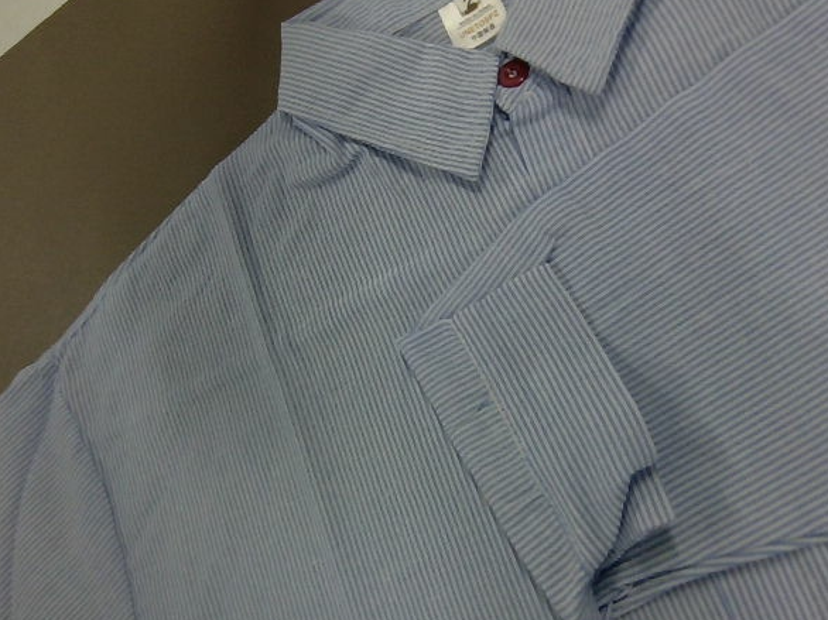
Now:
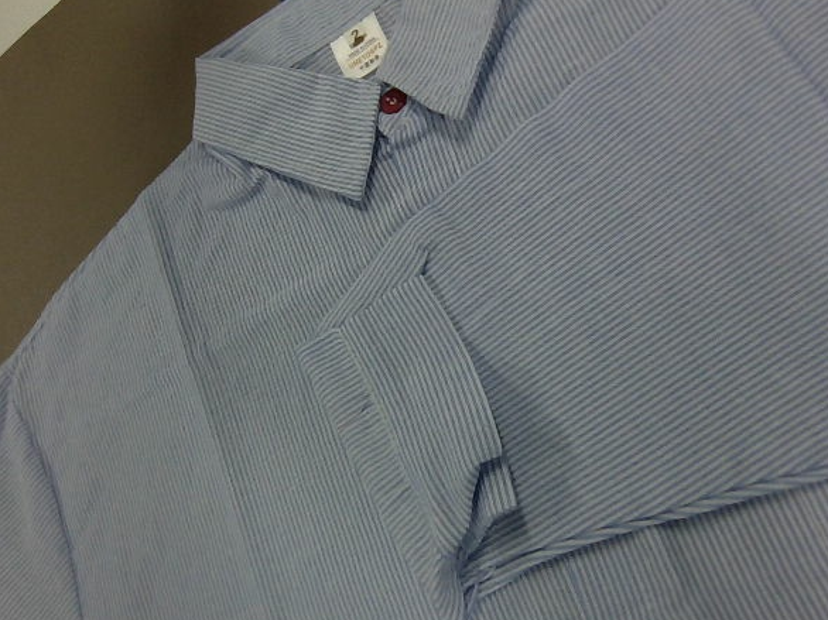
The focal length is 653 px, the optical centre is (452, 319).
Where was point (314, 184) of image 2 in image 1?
[420, 162]
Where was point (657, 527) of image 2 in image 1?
[826, 544]
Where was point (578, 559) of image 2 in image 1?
[730, 578]
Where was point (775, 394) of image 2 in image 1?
out of view
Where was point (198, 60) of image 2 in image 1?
[285, 24]
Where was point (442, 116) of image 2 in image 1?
[571, 91]
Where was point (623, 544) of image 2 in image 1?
[785, 562]
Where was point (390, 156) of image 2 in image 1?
[508, 133]
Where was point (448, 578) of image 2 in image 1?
[586, 597]
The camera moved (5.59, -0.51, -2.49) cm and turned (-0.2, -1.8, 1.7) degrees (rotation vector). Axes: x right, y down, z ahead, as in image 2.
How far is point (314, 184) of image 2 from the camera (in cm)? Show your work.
Match in image 1: (420, 162)
Lens distortion: small
Without the rotation = (420, 162) rotated by (0.2, 1.8, -1.7) degrees = (436, 160)
Shift in x = 436 − 314 = 122 px
Pixels from centre = 436 − 452 = -16 px
Depth = (focal length × move right − pixels from centre × move ahead) ÷ shift = (653 × 5.59 − (-16) × (-2.49)) ÷ 122 = (3650.27 − 39.84) ÷ 122 = 3610.43 ÷ 122 = 29.6 cm
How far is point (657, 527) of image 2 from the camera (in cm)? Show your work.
Match in image 1: (826, 544)
Lens distortion: small
Without the rotation = (826, 544) rotated by (0.2, 1.8, -1.7) degrees = (860, 534)
Shift in x = 860 − 657 = 203 px
Pixels from centre = 860 − 452 = 408 px
Depth = (focal length × move right − pixels from centre × move ahead) ÷ shift = (653 × 5.59 − 408 × (-2.49)) ÷ 203 = (3650.27 − (-1015.92)) ÷ 203 = 4666.19 ÷ 203 = 23.0 cm
